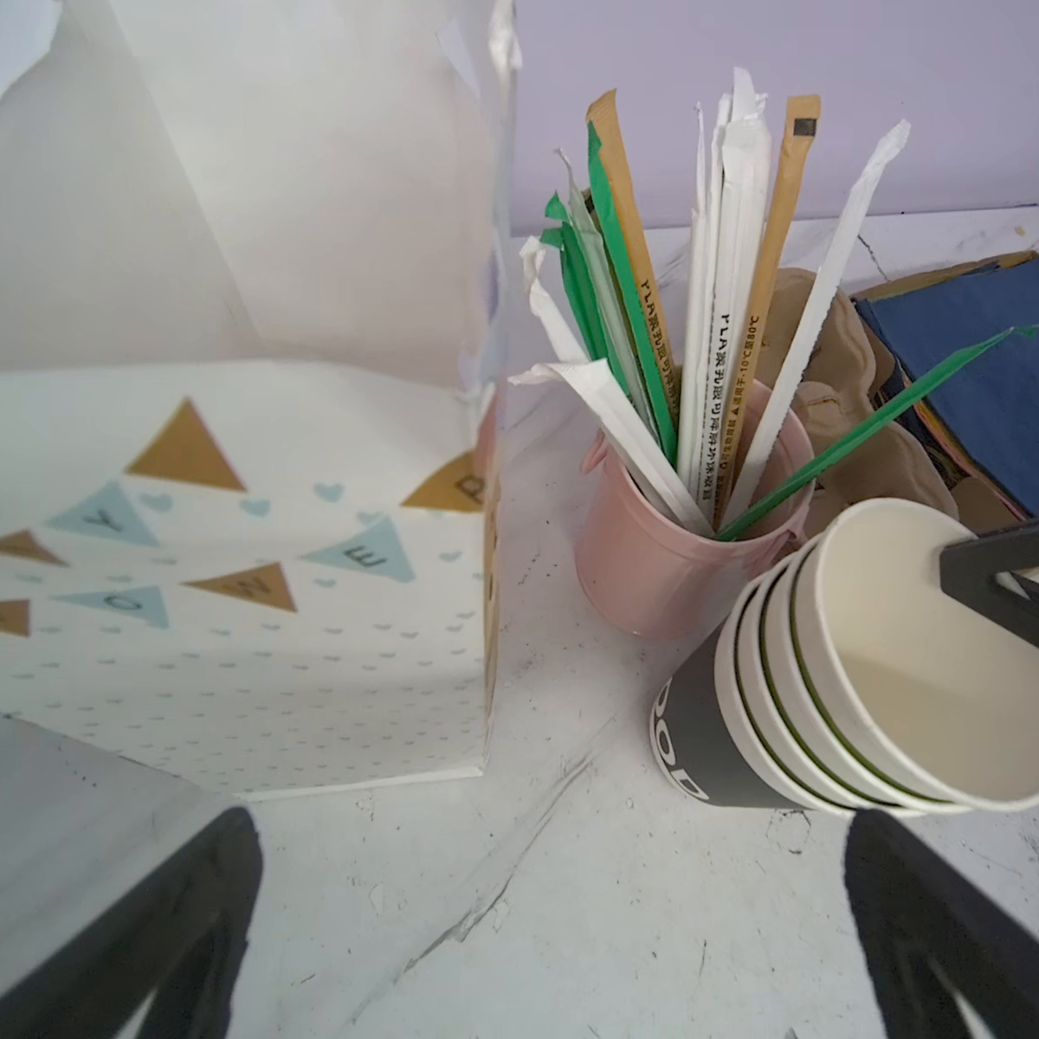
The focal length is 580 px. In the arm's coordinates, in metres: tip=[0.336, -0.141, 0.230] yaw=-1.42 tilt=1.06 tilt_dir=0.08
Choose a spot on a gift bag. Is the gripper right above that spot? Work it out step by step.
Gift bag: at (128, 495)
Going straight down, the gripper lands at: (508, 895)
Gap right in the picture ≈ -0.057 m
Gap up in the picture ≈ 0.029 m
Picture right, in the arm's axes = (cos(yaw), sin(yaw)) = (cos(-1.42), sin(-1.42)) = (0.150, -0.989)
Picture up, in the arm's axes = (-sin(yaw), cos(yaw)) = (0.989, 0.150)
Move = gap right * picture right + gap up * picture up = -0.057 * (0.150, -0.989) + 0.029 * (0.989, 0.150) = (0.020, 0.061) m
Target = tip + move = (0.336, -0.141) + (0.020, 0.061) = (0.356, -0.080) m
Length of the move = sqrt(0.020^2 + 0.061^2) = 0.064 m
Lined up (within 0.02 m)? 0.064 >= 0.02, so no
